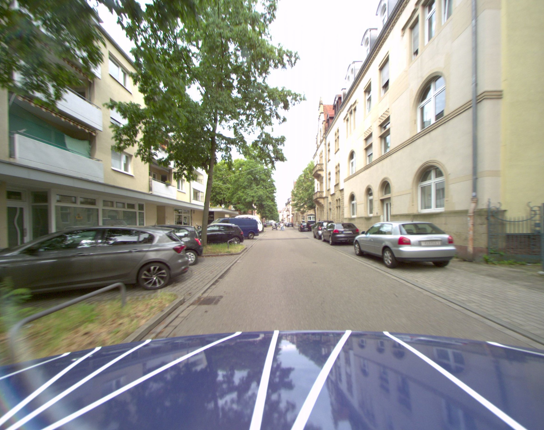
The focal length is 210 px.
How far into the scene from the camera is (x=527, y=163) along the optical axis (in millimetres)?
6368

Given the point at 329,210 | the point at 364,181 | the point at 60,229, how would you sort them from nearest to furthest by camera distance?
1. the point at 60,229
2. the point at 364,181
3. the point at 329,210

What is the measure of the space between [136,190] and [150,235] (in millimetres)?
11901

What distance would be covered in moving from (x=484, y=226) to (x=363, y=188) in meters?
9.72

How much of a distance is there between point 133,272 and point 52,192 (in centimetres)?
839

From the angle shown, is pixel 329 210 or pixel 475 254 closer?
pixel 475 254

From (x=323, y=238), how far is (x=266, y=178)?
19.9 m

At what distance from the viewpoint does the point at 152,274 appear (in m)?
4.95

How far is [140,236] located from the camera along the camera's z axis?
5061 millimetres

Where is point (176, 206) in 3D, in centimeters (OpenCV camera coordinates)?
(-809, -73, 1853)

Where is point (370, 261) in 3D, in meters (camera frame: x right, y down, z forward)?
(3.72, 1.74, 7.86)

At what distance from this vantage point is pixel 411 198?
1027 cm

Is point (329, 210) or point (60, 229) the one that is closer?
point (60, 229)

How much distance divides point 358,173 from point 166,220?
54.7 feet

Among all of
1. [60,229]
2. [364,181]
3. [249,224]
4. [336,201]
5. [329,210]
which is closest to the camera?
[60,229]

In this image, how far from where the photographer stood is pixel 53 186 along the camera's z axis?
26.8 feet

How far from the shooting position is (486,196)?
6517 mm

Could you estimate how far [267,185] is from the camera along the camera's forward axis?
33105 mm

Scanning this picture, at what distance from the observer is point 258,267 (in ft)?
25.8

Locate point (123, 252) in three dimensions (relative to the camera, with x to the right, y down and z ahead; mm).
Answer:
(-3292, 844, 4806)

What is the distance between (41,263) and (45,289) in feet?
1.66

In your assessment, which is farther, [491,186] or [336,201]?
[336,201]

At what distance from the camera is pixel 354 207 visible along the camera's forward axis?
1925 cm
